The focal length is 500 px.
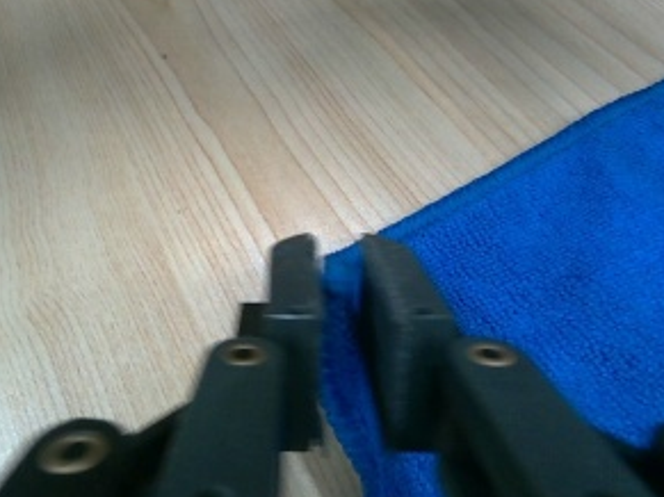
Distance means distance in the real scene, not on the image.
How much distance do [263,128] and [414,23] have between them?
71 millimetres

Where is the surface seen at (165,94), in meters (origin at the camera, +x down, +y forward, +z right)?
(-0.052, 0.162, -0.056)

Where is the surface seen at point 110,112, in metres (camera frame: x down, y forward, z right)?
(-0.045, 0.158, -0.073)

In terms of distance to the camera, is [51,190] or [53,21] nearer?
[51,190]

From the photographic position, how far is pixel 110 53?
0.171 metres

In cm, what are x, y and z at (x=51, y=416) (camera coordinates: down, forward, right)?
(4.0, 11.4, -6.7)

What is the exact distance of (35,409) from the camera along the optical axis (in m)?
0.114

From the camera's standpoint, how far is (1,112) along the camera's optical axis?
157 mm

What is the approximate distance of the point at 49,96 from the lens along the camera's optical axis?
16.1cm

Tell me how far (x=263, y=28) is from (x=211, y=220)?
8.2cm

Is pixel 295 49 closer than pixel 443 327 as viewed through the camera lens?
No

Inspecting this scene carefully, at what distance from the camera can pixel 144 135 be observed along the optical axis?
154mm

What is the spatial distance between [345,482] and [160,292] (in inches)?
2.65

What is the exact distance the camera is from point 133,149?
15.1 cm

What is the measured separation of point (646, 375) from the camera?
122mm

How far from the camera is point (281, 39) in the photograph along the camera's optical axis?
6.91 inches

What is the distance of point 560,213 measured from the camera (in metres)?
0.143

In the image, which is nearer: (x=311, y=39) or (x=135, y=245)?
(x=135, y=245)

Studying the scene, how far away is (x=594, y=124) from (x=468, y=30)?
0.055m

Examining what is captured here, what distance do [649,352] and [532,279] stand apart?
0.100 ft

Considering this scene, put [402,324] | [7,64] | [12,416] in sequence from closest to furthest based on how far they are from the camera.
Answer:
[402,324]
[12,416]
[7,64]

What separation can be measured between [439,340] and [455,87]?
11.4 centimetres

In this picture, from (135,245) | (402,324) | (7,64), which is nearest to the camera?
(402,324)
